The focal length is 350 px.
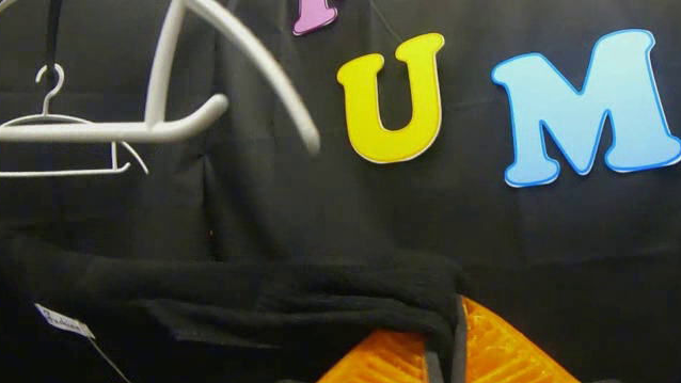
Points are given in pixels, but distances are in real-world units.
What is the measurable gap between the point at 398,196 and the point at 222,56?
841 millimetres

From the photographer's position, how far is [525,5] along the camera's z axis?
0.537m

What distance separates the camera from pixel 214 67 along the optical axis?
111.6cm

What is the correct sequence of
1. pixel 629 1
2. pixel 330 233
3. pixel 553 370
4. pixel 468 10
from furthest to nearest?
pixel 330 233, pixel 468 10, pixel 629 1, pixel 553 370

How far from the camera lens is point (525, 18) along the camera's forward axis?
0.540m

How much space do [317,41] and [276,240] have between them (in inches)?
24.92

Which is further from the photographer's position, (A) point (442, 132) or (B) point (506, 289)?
(A) point (442, 132)

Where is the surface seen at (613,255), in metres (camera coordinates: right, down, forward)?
(0.446, 0.143, 0.437)

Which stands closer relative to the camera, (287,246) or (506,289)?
(506,289)

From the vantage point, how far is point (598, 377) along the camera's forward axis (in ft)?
1.429

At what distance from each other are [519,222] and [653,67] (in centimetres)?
42.4

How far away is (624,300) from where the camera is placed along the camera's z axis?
417mm

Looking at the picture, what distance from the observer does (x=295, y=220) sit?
897 millimetres

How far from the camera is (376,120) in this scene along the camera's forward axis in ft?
2.488

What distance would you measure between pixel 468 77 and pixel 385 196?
1.103ft

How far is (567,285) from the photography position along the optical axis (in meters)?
0.489

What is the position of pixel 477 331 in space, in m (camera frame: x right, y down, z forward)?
(0.045, 0.059, 0.107)

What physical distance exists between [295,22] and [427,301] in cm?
104.8

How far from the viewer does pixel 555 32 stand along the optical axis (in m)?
0.501

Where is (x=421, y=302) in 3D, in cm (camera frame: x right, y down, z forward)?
(2.7, 4.8, 12.0)

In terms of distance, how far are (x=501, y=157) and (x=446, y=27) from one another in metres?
0.363

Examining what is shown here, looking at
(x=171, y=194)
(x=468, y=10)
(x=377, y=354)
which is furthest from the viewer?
(x=171, y=194)
